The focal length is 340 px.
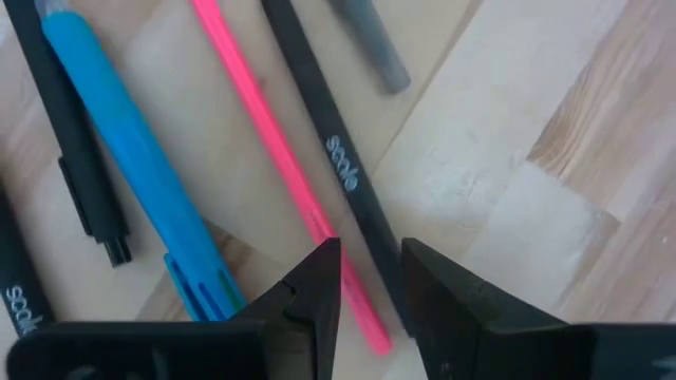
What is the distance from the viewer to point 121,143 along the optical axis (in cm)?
11.1

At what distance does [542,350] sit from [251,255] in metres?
0.097

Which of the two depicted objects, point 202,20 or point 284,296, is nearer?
point 284,296

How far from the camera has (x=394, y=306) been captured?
4.85 inches

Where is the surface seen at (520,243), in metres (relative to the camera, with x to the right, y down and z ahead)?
(0.066, 0.018, 0.124)

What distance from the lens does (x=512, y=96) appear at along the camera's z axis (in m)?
0.122

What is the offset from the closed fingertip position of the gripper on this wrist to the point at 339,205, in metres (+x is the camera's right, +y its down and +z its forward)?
(-0.010, -0.014, 0.013)

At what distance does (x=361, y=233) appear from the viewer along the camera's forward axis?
4.82 inches

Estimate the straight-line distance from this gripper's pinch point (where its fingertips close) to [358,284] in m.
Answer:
0.019

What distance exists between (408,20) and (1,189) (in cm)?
15.5

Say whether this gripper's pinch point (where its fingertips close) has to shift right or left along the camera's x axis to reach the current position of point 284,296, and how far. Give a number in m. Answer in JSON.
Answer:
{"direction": "left", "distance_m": 0.021}

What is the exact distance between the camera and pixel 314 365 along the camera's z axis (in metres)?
0.059

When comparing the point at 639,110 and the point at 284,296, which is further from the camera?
the point at 639,110

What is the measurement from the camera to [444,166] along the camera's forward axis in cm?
12.2

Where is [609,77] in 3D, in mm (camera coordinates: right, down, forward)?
(98, -42, 123)

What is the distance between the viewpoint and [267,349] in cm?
3.5

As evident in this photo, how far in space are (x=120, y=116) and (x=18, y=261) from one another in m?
0.062

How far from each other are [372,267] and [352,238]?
0.013 m

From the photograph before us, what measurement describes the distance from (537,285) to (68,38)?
0.182 metres

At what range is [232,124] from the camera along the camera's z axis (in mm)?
120

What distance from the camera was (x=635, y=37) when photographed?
12.3 cm

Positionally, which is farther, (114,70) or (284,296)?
(114,70)

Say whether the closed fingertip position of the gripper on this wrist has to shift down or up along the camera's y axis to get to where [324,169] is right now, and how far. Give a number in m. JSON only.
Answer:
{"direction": "up", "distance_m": 0.027}

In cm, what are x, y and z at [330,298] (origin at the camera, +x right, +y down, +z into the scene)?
(-0.2, 2.3, 7.5)

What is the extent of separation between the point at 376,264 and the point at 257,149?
5.8 centimetres
